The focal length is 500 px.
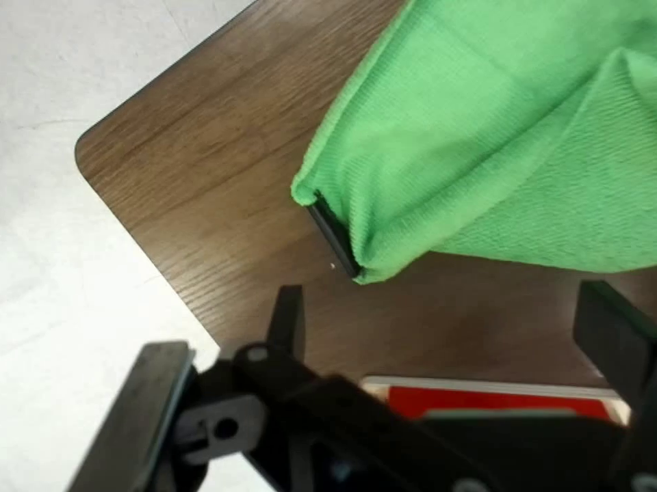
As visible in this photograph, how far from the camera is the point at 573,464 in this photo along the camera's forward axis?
0.263 ft

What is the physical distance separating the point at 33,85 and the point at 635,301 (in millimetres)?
1196

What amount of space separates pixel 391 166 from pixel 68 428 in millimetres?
1568

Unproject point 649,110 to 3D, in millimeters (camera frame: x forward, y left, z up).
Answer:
(213, -142, 60)

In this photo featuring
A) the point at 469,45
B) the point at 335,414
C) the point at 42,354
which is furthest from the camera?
the point at 42,354

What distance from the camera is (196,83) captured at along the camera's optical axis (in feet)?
0.839

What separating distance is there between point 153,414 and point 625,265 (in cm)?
24.2

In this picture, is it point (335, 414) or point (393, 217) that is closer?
point (335, 414)

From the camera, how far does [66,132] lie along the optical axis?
1.118 meters

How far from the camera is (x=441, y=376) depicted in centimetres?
30.5

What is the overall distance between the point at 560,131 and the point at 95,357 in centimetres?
138.1

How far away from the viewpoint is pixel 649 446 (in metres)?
0.074

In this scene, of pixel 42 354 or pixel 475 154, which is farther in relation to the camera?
pixel 42 354

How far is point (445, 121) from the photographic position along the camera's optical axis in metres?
0.233

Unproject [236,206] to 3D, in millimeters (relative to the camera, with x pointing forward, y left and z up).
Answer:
(282, 51, 22)

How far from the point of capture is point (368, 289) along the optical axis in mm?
290

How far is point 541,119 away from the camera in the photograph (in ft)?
0.738

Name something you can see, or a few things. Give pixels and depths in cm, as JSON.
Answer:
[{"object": "black strip", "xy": [333, 235], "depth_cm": 26.2}]
